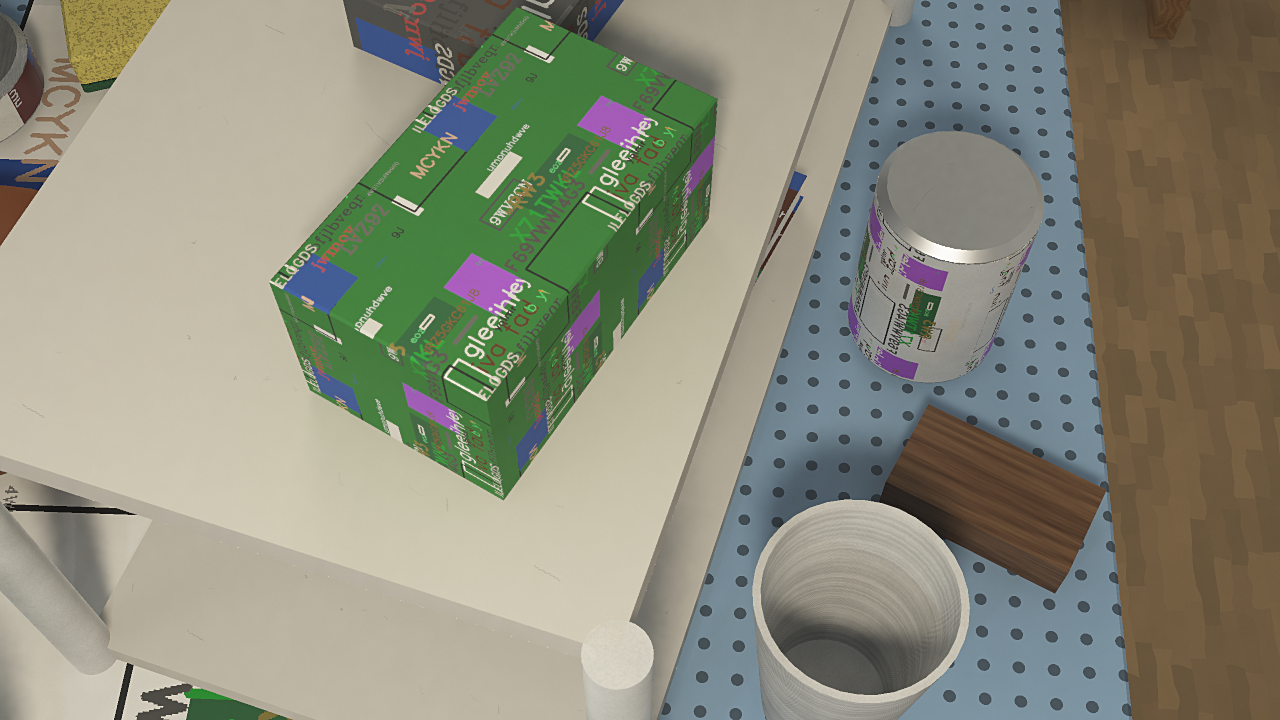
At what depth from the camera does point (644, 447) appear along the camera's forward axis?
0.453 metres

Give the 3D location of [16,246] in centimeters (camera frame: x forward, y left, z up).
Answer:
(49.2, 21.2, 3.9)

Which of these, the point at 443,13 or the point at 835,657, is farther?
the point at 835,657

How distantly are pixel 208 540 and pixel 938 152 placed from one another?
0.372 m

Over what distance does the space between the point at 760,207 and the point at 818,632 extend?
0.221 metres

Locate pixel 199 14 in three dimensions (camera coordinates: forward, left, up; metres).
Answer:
(0.549, 0.167, 0.131)

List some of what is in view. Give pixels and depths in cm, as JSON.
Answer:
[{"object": "block", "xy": [993, 498], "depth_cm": 65.6}, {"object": "box", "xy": [501, 248], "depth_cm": 41.6}]

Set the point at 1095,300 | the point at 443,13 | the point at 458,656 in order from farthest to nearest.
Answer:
the point at 1095,300, the point at 458,656, the point at 443,13

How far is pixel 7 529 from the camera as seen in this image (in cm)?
52.6

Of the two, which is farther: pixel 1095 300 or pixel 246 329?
pixel 1095 300

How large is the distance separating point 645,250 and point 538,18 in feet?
0.272

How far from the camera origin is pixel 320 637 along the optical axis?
0.629 metres

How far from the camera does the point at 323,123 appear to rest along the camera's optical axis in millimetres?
521

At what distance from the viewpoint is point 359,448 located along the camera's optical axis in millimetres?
453

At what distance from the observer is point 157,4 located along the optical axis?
31.75 inches

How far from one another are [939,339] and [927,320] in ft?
0.054

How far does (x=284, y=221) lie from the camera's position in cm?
49.8

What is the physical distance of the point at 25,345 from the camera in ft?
1.547
